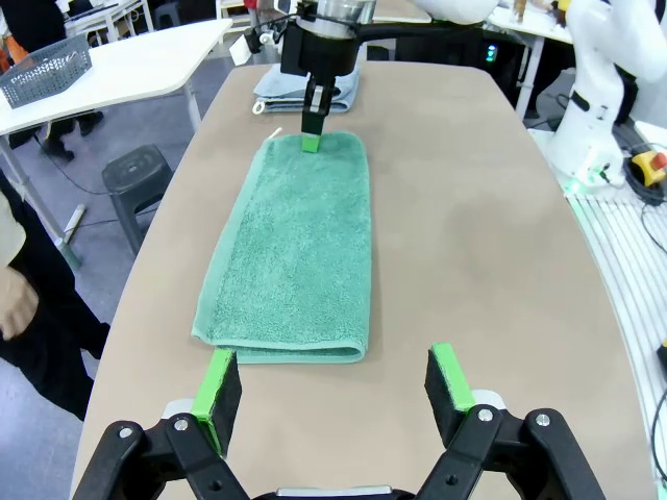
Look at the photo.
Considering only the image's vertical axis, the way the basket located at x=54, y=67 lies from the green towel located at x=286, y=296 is up.
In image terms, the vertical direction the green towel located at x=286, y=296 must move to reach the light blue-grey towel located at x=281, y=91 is up.
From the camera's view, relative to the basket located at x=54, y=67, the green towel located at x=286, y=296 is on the right.
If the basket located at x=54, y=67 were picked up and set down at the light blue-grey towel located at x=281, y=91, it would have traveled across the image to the right.
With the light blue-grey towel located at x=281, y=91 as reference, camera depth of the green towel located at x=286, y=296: closer.
